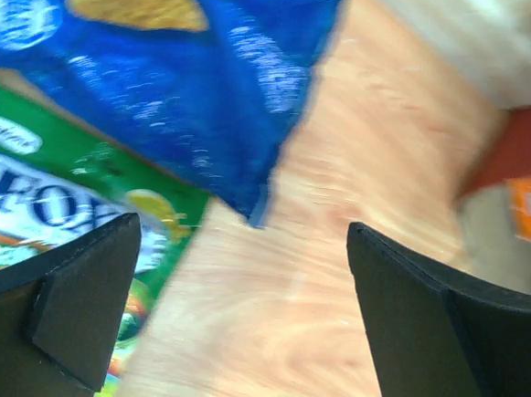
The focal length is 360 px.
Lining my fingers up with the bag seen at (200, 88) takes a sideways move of 2.3cm left.
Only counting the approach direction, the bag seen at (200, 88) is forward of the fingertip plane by 7.1cm.
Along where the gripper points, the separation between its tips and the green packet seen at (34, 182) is 2.0cm.
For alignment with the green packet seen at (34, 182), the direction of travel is left.
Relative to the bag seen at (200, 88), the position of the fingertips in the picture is lower.
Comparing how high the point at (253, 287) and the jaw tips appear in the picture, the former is lower.
